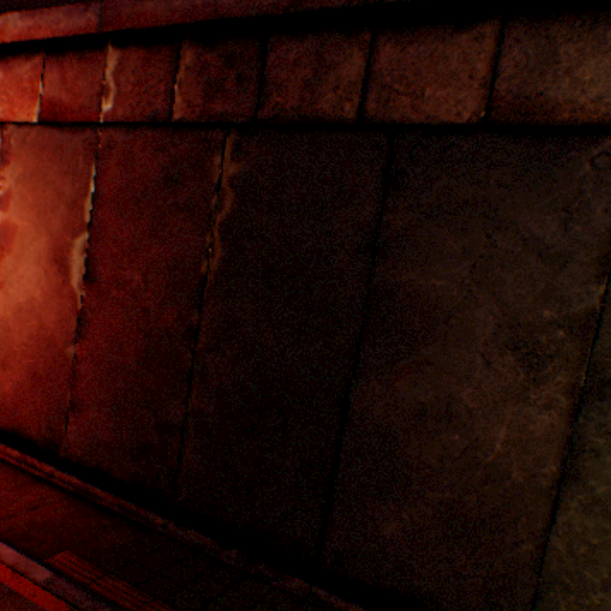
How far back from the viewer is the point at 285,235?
6014 mm

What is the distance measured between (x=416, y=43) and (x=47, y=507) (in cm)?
665

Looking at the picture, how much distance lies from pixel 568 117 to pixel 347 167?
6.50 feet

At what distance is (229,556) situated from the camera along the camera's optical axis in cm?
605

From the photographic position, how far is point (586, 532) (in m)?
4.69

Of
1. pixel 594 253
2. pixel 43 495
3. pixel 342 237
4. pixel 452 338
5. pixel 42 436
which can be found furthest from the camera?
pixel 42 436

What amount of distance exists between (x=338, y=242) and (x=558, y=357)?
231 centimetres

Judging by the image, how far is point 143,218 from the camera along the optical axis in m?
6.91

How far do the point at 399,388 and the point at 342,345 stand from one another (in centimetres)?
72

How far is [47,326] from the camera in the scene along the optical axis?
7654mm

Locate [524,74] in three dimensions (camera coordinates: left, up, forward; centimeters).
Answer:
(-186, 197, 501)

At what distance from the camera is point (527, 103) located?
499cm

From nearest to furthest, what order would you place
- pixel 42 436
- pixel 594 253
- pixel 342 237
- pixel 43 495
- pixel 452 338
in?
pixel 594 253, pixel 452 338, pixel 342 237, pixel 43 495, pixel 42 436

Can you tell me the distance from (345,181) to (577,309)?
2.48 metres

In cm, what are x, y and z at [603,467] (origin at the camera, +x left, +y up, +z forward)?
(-246, -136, 466)

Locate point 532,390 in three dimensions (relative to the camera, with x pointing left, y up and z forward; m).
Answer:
(-1.98, -0.76, 4.91)

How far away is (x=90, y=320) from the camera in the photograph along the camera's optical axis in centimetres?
728

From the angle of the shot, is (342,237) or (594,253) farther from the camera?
(342,237)

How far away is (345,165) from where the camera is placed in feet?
18.9

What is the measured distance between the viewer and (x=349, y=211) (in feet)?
18.8

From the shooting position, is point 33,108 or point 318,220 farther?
point 33,108

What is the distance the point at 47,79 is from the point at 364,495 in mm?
6936

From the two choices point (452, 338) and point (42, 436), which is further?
point (42, 436)
